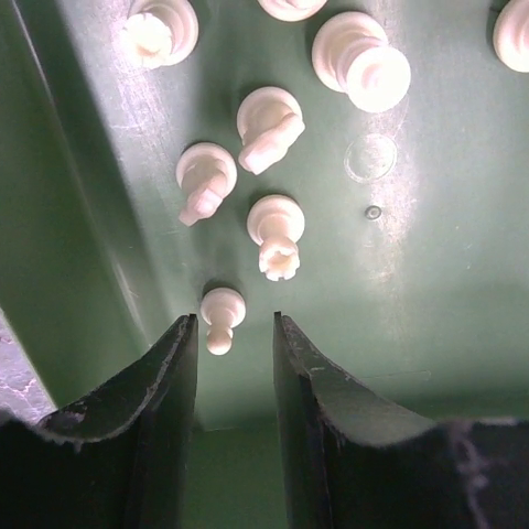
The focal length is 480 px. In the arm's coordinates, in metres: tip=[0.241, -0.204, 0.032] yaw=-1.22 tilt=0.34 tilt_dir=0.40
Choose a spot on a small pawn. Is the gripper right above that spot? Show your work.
Small pawn: at (224, 303)
Where the gripper would land: (235, 293)
Offset right in the picture ≈ -0.003 m
Offset up in the picture ≈ -0.003 m
Picture right, in the arm's axes = (cos(yaw), sin(yaw)) = (cos(-1.22), sin(-1.22)) = (0.344, -0.939)
Picture up, in the arm's axes = (-sin(yaw), cos(yaw)) = (0.939, 0.344)
Move = offset right × picture right + offset up × picture up = -0.003 × (0.344, -0.939) + (-0.003) × (0.939, 0.344) = (-0.004, 0.002) m
Target = tip + move = (0.241, -0.204) + (-0.004, 0.002) = (0.237, -0.202) m
Distance to move = √((-0.004)² + 0.002²) = 0.004 m
Lined up (within 0.02 m)? 0.004 < 0.02, so yes
